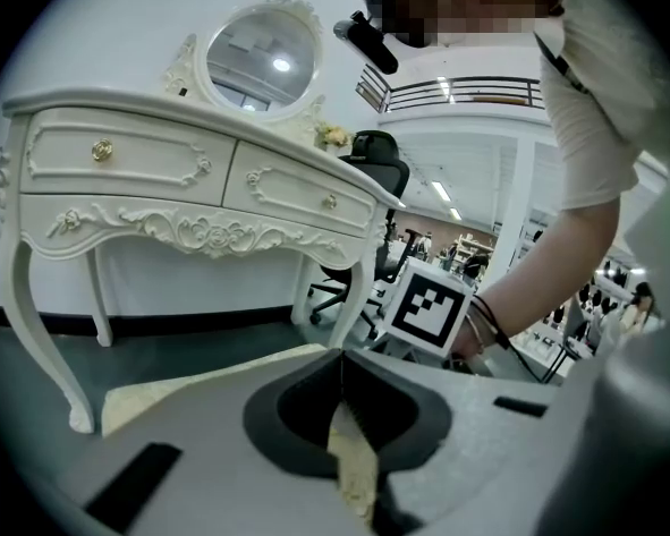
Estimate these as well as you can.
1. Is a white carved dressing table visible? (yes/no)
Yes.
